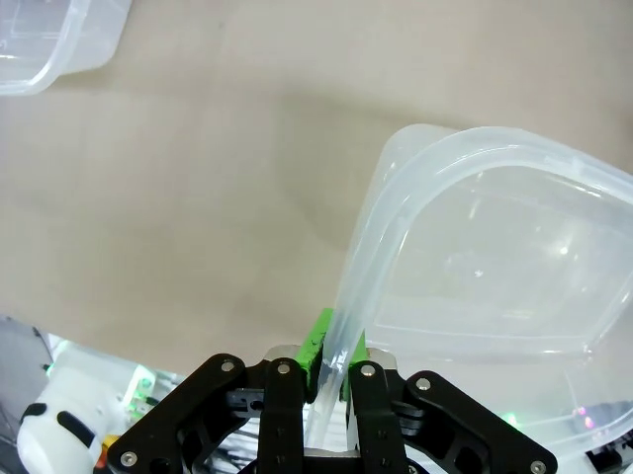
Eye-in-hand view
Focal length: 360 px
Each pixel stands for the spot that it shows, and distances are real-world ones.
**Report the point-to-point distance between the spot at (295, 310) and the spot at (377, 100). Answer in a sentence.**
distance from the spot at (295, 310) to the spot at (377, 100) is roughly 19.5 cm

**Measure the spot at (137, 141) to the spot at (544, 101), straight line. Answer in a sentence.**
The segment joining the spot at (137, 141) and the spot at (544, 101) has a length of 35.0 cm.

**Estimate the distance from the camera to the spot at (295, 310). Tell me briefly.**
The spot at (295, 310) sits 32.3 cm from the camera.

